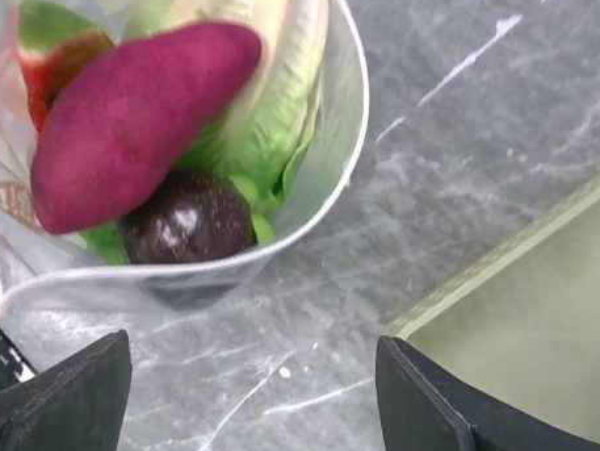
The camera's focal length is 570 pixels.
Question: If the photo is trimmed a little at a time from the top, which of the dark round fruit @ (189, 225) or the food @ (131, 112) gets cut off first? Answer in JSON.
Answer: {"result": "the food"}

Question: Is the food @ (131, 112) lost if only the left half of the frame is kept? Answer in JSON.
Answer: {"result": "no"}

